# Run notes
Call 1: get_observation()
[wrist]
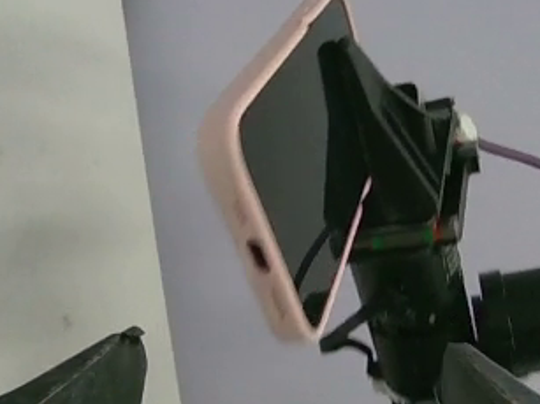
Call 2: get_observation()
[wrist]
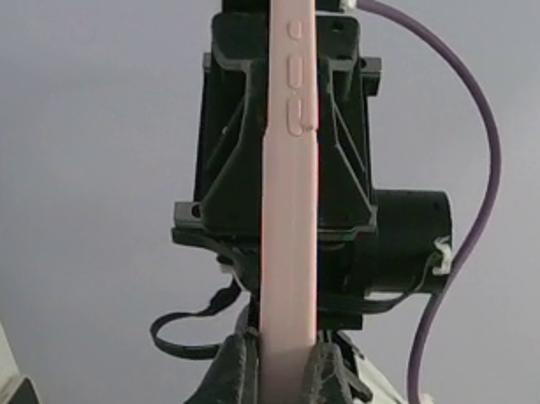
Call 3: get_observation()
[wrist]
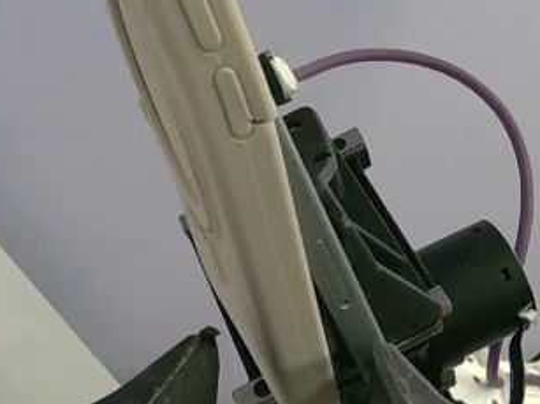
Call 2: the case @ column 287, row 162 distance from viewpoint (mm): 142
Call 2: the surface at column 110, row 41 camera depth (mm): 678
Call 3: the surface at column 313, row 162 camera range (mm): 250
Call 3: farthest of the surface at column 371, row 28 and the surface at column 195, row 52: surface at column 371, row 28
